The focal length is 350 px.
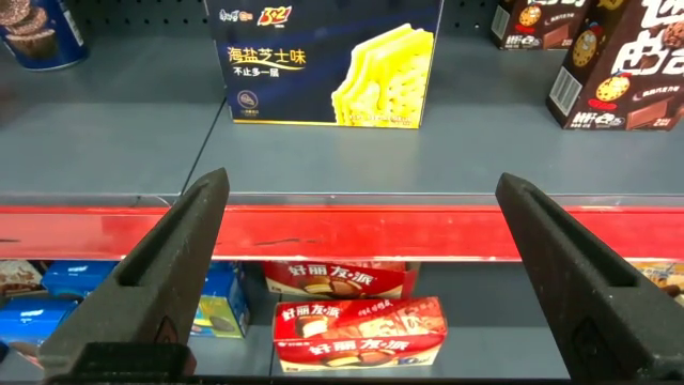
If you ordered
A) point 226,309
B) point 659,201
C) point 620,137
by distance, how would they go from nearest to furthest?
point 659,201, point 620,137, point 226,309

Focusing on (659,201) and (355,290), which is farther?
(355,290)

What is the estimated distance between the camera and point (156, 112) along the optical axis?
0.324 meters

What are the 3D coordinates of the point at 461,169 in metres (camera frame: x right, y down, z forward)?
(0.094, -0.018, 0.273)

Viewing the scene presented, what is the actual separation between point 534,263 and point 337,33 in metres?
0.226

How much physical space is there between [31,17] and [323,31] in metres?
0.301

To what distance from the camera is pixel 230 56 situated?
0.914 ft

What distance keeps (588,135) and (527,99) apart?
70mm

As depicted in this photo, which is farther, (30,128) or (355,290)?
(355,290)

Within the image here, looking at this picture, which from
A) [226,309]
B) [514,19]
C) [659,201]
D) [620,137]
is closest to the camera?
[659,201]

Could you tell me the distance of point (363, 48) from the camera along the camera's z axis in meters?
0.274

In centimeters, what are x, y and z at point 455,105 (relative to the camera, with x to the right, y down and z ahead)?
(11.3, -8.5, 34.3)

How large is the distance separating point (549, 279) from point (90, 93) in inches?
16.38

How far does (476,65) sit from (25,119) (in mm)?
461

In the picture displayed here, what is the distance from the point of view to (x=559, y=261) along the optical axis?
8.9 centimetres

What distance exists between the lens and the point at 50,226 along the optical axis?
242mm

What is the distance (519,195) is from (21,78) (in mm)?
483

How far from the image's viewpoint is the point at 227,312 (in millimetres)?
525

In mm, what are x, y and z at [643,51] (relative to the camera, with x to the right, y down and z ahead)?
(224, -104, 256)

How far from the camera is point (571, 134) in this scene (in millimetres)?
303

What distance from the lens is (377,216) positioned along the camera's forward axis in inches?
9.46

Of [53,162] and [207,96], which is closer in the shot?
[53,162]

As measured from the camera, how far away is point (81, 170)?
266 mm
